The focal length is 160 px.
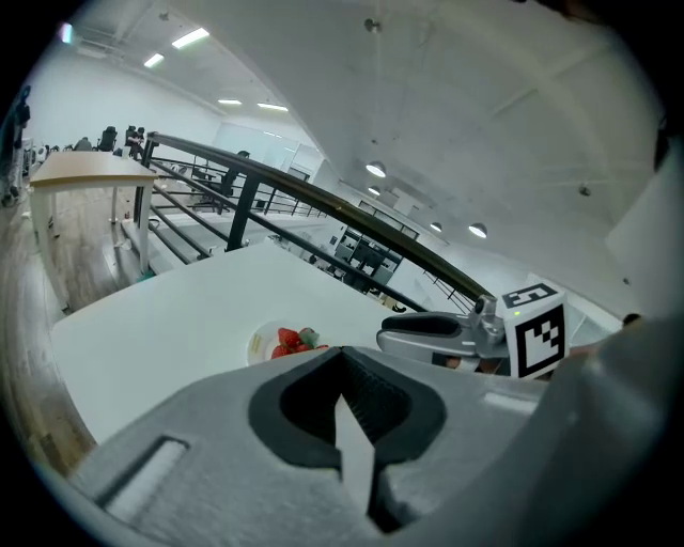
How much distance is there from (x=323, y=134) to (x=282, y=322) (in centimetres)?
447.2

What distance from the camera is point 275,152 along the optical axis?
4.64 meters

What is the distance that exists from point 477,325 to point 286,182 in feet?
2.35

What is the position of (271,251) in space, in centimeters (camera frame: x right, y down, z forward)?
(-22.6, -6.3, 51.1)

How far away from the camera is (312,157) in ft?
16.95

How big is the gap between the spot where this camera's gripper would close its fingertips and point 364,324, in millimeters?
327

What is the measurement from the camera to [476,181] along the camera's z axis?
3.11 m

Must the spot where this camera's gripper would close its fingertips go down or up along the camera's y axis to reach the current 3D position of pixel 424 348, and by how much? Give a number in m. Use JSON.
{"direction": "down", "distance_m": 0.021}

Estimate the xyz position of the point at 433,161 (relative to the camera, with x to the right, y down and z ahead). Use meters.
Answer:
(2.510, -2.928, 3.502)

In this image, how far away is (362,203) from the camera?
7370mm

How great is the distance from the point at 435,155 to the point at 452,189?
1.39 metres

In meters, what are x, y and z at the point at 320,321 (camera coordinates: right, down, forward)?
(-0.044, 0.112, 0.346)

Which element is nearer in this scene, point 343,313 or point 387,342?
point 387,342

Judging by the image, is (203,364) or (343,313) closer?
(203,364)

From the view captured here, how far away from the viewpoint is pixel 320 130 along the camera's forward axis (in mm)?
3002

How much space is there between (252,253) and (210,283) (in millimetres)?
189

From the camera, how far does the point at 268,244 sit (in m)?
0.55

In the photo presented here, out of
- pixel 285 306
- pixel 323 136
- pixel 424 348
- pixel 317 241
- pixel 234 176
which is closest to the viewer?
pixel 424 348

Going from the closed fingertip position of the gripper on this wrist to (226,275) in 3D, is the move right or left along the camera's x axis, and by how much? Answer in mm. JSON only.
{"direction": "left", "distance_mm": 256}

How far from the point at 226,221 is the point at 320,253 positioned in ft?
7.60

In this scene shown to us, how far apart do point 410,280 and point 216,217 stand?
8.47 meters

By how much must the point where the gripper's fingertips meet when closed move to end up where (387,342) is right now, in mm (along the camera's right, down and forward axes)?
(42, 22, 47)

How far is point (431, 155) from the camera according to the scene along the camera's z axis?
3334 millimetres

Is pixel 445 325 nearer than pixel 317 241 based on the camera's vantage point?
Yes

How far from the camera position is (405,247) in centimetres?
58.6

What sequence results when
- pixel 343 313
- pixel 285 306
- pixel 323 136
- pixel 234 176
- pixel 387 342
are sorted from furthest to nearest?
pixel 323 136
pixel 234 176
pixel 343 313
pixel 285 306
pixel 387 342

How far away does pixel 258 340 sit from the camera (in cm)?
22.0
